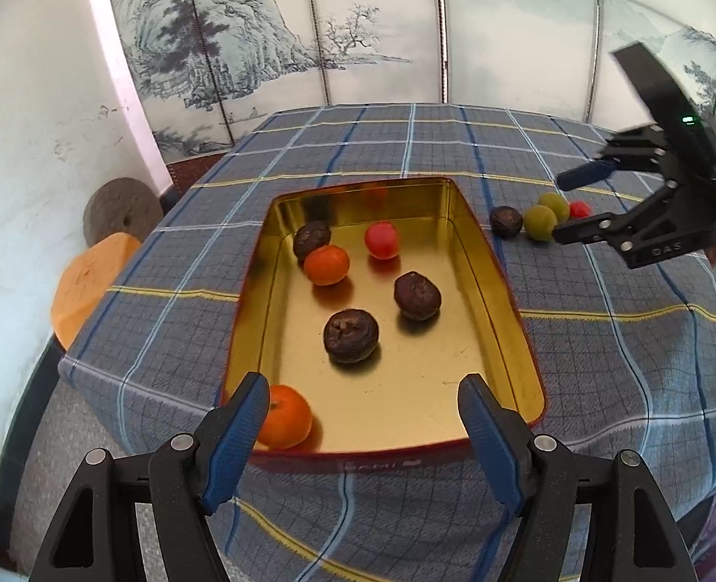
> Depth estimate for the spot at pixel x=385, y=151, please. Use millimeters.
~447 millimeters
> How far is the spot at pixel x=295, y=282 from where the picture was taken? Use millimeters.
~284 millimeters
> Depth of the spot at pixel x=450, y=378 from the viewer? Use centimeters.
~20.8 centimeters
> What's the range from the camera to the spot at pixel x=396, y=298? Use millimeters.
~236 millimeters
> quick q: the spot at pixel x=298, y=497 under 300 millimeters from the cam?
Yes
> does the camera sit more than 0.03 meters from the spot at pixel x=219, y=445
Yes
